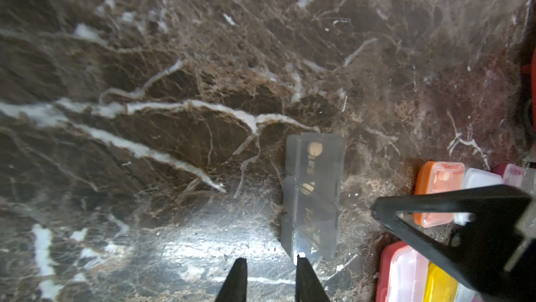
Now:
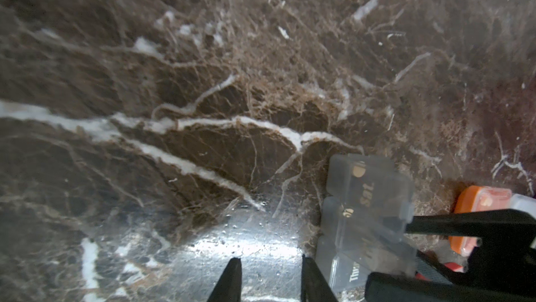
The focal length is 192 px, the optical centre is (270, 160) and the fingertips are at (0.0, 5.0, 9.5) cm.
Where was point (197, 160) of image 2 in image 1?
[150, 143]
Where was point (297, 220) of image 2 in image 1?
[259, 199]
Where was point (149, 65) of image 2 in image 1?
[93, 51]
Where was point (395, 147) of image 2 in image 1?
[351, 127]
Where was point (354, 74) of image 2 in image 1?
[304, 58]
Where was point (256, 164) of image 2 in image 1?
[212, 146]
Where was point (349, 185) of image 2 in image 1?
[306, 164]
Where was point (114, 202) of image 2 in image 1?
[65, 187]
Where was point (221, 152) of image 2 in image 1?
[175, 135]
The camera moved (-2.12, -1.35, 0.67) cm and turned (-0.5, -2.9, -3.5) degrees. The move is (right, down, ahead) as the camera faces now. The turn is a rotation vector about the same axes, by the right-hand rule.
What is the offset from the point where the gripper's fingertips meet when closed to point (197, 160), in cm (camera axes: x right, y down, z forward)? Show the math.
Match in image 1: (150, 143)
Lens distortion: small
Without the rotation = (150, 143) rotated by (0.5, 2.9, 3.5) degrees = (164, 135)
Disparity in x = 164 − 197 = -33 px
Pixels from centre = 164 − 270 = -106 px
Depth = (focal length × move right − pixels from centre × move ahead) ÷ disparity = (192 × (-2.12) − (-106) × 0.67) ÷ (-33) = (-407.04 − (-71.02)) ÷ (-33) = -336.02 ÷ (-33) = 10.2 cm
Right of the camera = (x − centre x) × depth ÷ focal length = (197 − 270) × 10.2 ÷ 192 = -3.9 cm
Down from the camera = (y − centre y) × depth ÷ focal length = (160 − 160) × 10.2 ÷ 192 = 0.0 cm
From the fingertips = (right, down, depth) − fingertips = (-3.9, 0.0, 10.2) − (0.0, 5.0, 9.5) = (-3.9, -5.0, 0.7) cm
Between the fingers? no
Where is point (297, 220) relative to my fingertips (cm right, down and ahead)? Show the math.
Match in image 1: (259, 199)
Lens distortion: small
Without the rotation = (259, 199) rotated by (0.5, 2.9, 3.5) degrees = (266, 197)
Disparity in x = 266 − 297 = -31 px
Pixels from centre = 266 − 270 = -4 px
Depth = (focal length × move right − pixels from centre × move ahead) ÷ disparity = (192 × (-2.12) − (-4) × 0.67) ÷ (-31) = (-407.04 − (-2.68)) ÷ (-31) = -404.36 ÷ (-31) = 13.0 cm
Right of the camera ≈ 1.8 cm
Down from the camera ≈ 3.8 cm
From the fingertips = (right, down, depth) − fingertips = (1.8, 3.8, 13.0) − (0.0, 5.0, 9.5) = (1.8, -1.2, 3.5) cm
Between the fingers? no
